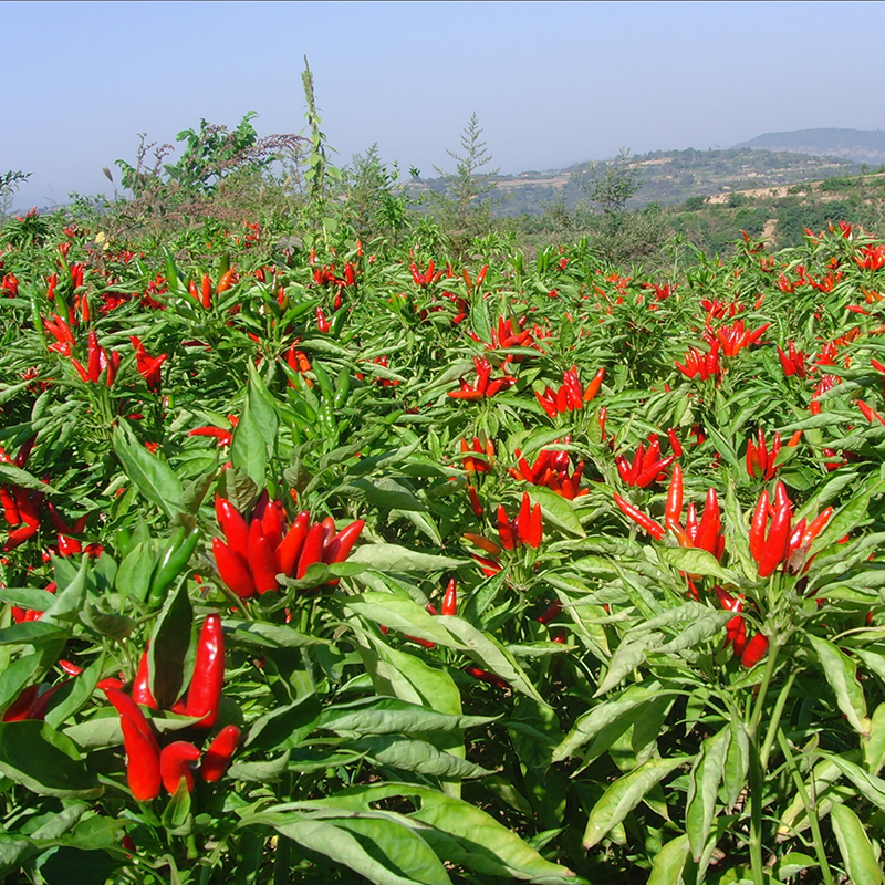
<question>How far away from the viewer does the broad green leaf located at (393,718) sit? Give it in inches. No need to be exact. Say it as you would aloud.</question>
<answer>twenty-five inches</answer>
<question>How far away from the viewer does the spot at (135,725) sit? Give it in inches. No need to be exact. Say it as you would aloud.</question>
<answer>twenty-four inches</answer>
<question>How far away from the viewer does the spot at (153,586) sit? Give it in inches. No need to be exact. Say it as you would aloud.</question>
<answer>twenty-seven inches</answer>
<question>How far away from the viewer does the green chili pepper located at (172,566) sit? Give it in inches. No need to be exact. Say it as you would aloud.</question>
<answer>twenty-six inches</answer>
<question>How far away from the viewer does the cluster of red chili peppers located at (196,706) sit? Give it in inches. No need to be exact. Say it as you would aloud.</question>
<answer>twenty-five inches</answer>
